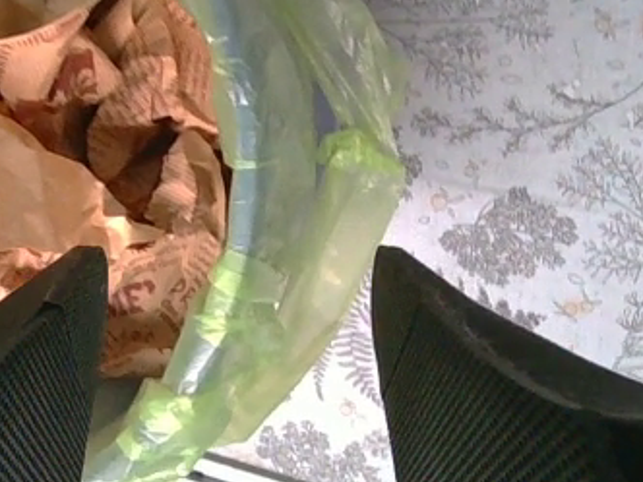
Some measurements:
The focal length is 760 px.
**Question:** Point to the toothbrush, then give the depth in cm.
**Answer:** I'd need a view that shows the toothbrush, and this one doesn't.

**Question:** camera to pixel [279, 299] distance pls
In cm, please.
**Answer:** 22.7 centimeters

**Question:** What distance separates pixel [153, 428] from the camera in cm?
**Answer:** 21.3 centimeters

